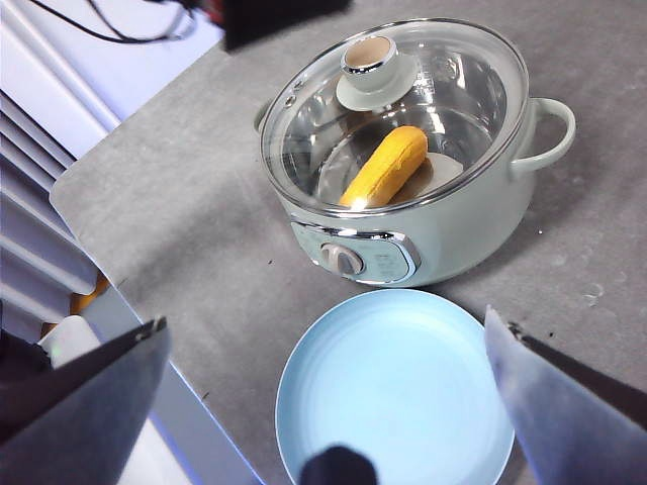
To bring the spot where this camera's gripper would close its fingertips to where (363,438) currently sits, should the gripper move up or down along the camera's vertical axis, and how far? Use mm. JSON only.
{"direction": "down", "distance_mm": 17}

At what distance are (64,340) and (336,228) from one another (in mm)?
415

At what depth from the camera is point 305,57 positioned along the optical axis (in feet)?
2.471

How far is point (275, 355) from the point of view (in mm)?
462

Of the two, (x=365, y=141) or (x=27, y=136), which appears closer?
(x=365, y=141)

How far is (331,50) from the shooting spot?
0.471 metres

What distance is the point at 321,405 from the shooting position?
41.1 cm

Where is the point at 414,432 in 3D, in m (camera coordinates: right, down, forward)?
(0.012, 0.028, 0.067)

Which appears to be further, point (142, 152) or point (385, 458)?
point (142, 152)

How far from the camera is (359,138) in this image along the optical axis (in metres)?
0.522

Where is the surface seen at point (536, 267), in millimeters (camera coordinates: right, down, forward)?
(190, 24, 425)

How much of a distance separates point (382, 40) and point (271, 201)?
0.271 m

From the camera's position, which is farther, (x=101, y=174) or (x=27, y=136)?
(x=27, y=136)

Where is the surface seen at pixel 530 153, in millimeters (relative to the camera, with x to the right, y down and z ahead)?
(157, -70, 362)

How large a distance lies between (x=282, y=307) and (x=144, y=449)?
1.454ft

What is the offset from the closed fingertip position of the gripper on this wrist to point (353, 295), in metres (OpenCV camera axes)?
(0.022, 0.031, 0.337)

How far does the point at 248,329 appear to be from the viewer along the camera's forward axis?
489 millimetres

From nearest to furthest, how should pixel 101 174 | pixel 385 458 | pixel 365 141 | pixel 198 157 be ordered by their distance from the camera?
pixel 385 458 < pixel 365 141 < pixel 198 157 < pixel 101 174

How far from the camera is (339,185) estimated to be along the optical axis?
500 mm

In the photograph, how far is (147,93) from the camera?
1.462 metres

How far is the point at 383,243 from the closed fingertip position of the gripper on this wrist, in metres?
0.238

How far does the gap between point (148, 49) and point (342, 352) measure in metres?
1.302

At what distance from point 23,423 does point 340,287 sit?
424mm

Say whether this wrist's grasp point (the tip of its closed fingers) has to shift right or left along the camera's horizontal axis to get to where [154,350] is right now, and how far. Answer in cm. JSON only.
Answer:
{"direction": "left", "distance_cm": 3.8}

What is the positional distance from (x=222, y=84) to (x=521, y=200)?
57.7cm

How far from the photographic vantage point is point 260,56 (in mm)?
803

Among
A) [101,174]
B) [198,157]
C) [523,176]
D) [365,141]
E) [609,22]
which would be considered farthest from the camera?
[101,174]
